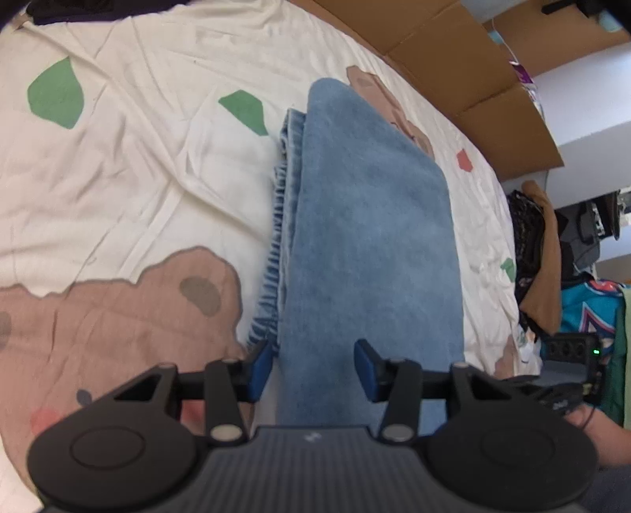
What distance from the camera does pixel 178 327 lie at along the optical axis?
171mm

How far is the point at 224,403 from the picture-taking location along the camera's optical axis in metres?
0.07

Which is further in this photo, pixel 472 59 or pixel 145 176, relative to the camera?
pixel 472 59

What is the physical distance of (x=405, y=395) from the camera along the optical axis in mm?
73

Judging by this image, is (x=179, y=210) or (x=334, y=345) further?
(x=179, y=210)

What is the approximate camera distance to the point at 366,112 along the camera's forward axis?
8.92 inches

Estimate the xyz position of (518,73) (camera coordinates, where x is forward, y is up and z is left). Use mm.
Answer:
(376, 427, -447)

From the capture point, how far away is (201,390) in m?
0.09

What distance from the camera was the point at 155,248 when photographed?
17.4 cm

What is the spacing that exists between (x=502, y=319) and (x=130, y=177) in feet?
1.94

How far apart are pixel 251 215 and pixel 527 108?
628mm

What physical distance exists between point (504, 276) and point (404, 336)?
1.479ft

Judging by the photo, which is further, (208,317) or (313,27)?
(313,27)

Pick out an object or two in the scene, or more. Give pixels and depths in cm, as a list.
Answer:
- bed (138,177): 16.9 cm

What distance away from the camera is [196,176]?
197 mm

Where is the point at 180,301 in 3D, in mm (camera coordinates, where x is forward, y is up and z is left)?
(177, -20, 87)

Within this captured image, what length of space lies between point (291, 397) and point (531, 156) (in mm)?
742

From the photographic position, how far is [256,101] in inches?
9.43
